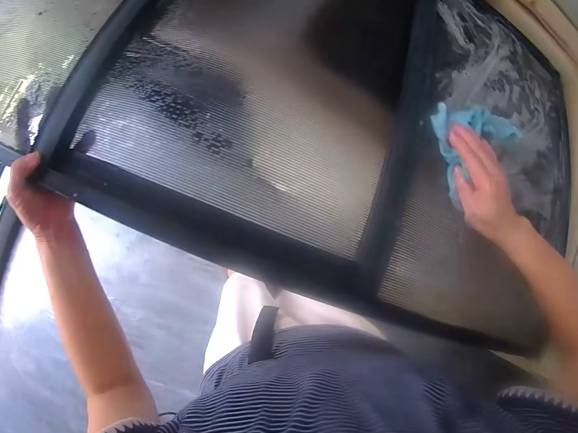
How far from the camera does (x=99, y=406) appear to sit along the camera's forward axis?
222 mm

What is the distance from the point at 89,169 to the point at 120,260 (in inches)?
43.39

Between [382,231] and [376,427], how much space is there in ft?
0.58

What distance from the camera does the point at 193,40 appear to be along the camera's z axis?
273 millimetres

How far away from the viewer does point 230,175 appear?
26.7 centimetres

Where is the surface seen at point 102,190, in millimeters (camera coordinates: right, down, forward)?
(-165, -23, 239)

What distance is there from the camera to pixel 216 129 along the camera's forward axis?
26.8 cm

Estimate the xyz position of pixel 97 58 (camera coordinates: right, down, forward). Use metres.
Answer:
(-0.187, -0.160, 0.235)

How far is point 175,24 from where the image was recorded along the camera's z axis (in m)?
0.27

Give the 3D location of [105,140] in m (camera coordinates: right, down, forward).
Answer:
(-0.174, -0.074, 0.251)

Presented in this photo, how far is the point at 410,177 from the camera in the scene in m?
0.30

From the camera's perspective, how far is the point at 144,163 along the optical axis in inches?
10.03

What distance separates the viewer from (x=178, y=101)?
0.26m

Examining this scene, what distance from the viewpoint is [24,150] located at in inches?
8.65

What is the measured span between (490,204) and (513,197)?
119mm
